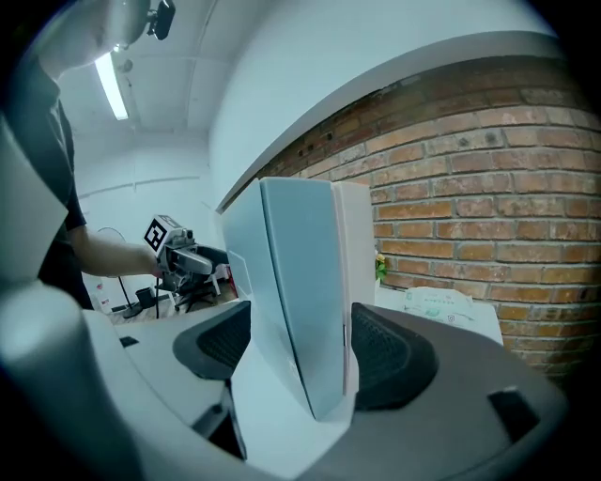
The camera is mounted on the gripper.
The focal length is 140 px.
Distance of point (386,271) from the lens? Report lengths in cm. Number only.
45

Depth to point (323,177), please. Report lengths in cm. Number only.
60

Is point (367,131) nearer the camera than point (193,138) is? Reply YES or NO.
YES

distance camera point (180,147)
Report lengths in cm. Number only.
198

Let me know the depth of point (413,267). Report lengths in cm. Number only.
37

